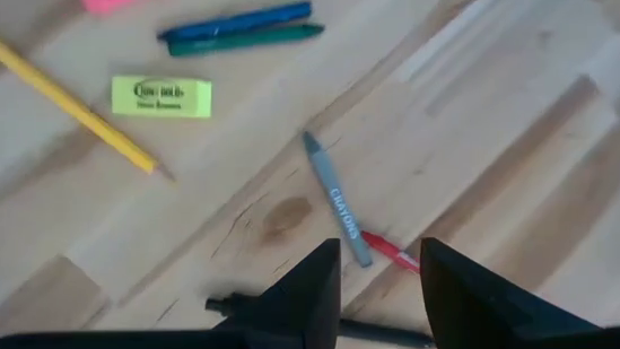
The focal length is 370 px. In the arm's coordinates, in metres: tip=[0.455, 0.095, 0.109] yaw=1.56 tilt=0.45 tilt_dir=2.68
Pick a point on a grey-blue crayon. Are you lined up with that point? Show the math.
Grey-blue crayon: pixel (319, 159)
Where the gripper would land: (329, 228)
Error right in the image ≈ -0.006 m
Error up in the image ≈ 0.042 m
Image right, in the arm's axes = (cos(yaw), sin(yaw)) = (cos(1.56), sin(1.56)) = (0.011, 1.000)
Image up, in the arm's axes = (-sin(yaw), cos(yaw)) = (-1.000, 0.011)
Move = error right × image right + error up × image up = -0.006 × (0.011, 1.000) + 0.042 × (-1.000, 0.011) = (-0.042, -0.006) m
Goal = tip + move = (0.455, 0.095) + (-0.042, -0.006) = (0.413, 0.089) m
Distance to move = √((-0.042)² + (-0.006)²) = 0.042 m
Lined up (within 0.02 m)? 0.042 ≥ 0.02, so no
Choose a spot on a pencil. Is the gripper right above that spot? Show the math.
Pencil: pixel (0, 52)
Where the gripper would land: (329, 228)
Error right in the image ≈ -0.170 m
Error up in the image ≈ 0.091 m
Image right, in the arm's axes = (cos(yaw), sin(yaw)) = (cos(1.56), sin(1.56)) = (0.011, 1.000)
Image up, in the arm's axes = (-sin(yaw), cos(yaw)) = (-1.000, 0.011)
Move = error right × image right + error up × image up = -0.170 × (0.011, 1.000) + 0.091 × (-1.000, 0.011) = (-0.093, -0.169) m
Goal = tip + move = (0.455, 0.095) + (-0.093, -0.169) = (0.362, -0.074) m
Distance to move = √((-0.093)² + (-0.169)²) = 0.193 m
Lined up (within 0.02 m)? 0.193 ≥ 0.02, so no
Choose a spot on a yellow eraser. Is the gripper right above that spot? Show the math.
Yellow eraser: pixel (146, 95)
Where the gripper would land: (329, 228)
Error right in the image ≈ -0.103 m
Error up in the image ≈ 0.074 m
Image right, in the arm's axes = (cos(yaw), sin(yaw)) = (cos(1.56), sin(1.56)) = (0.011, 1.000)
Image up, in the arm's axes = (-sin(yaw), cos(yaw)) = (-1.000, 0.011)
Move = error right × image right + error up × image up = -0.103 × (0.011, 1.000) + 0.074 × (-1.000, 0.011) = (-0.075, -0.102) m
Goal = tip + move = (0.455, 0.095) + (-0.075, -0.102) = (0.380, -0.007) m
Distance to move = √((-0.075)² + (-0.102)²) = 0.127 m
Lined up (within 0.02 m)? 0.127 ≥ 0.02, so no
